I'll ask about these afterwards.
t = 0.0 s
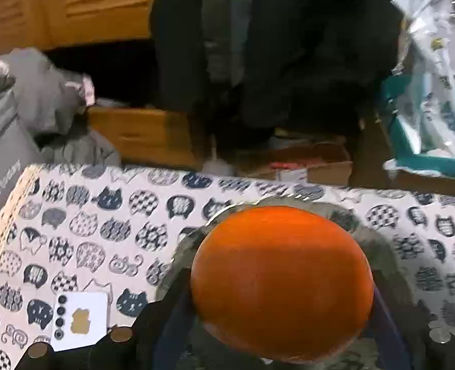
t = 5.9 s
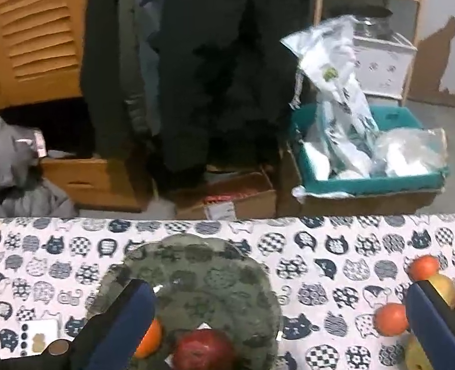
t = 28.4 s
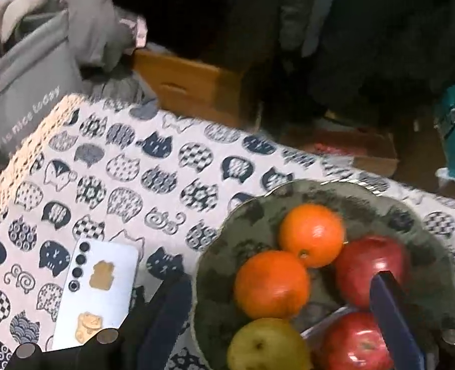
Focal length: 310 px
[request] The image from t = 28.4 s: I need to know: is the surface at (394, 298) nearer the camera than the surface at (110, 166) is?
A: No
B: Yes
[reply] B
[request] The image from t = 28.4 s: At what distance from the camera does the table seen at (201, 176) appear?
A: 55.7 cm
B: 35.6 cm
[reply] B
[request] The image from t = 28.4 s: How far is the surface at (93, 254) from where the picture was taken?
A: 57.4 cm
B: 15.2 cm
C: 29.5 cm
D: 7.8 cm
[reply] C
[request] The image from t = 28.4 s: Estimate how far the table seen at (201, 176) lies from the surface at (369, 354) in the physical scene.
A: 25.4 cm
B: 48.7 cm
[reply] A
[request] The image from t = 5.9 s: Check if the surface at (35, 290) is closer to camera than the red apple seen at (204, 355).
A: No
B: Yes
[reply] A
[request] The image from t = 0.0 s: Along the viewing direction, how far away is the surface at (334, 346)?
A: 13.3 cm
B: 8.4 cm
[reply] B
